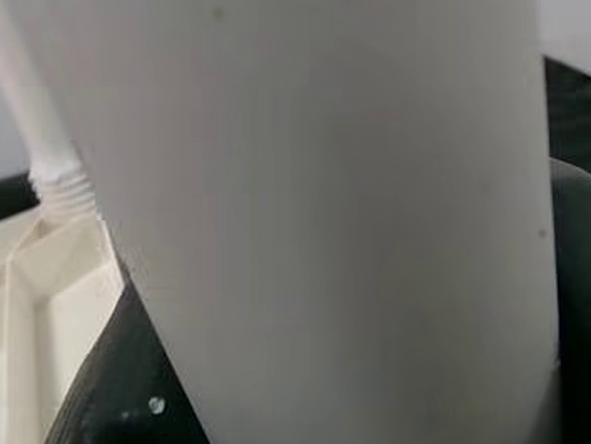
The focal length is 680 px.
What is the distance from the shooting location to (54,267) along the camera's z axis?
0.321 m

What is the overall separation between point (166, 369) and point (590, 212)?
0.044m

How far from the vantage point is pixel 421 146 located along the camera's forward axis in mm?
58

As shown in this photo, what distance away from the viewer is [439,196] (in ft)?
0.193

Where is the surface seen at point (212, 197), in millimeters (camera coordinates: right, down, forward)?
(-7, -2, 60)

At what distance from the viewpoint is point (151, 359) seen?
2.51 inches

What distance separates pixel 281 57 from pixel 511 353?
0.032m

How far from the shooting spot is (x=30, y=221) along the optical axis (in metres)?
0.334

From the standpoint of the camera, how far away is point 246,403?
0.060 m

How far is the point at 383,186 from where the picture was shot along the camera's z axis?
58 millimetres

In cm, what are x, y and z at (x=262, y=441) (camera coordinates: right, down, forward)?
(-0.3, 1.9, 6.1)

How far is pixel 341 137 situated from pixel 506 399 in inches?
1.06

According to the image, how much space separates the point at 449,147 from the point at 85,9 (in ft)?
0.108

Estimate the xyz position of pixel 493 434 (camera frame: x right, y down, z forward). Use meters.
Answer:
(0.017, 0.018, 0.061)

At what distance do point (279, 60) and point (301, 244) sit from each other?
0.016 m

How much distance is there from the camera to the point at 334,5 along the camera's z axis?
2.03 inches

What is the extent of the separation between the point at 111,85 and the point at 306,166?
0.060ft

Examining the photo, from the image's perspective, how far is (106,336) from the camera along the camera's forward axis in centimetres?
6.9
